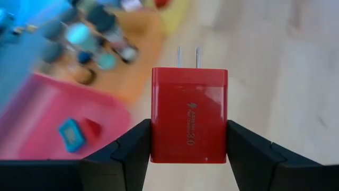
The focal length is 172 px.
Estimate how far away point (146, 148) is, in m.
0.090
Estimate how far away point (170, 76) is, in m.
0.099
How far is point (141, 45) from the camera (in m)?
0.405
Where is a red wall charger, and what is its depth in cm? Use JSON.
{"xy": [189, 114], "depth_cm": 9.8}
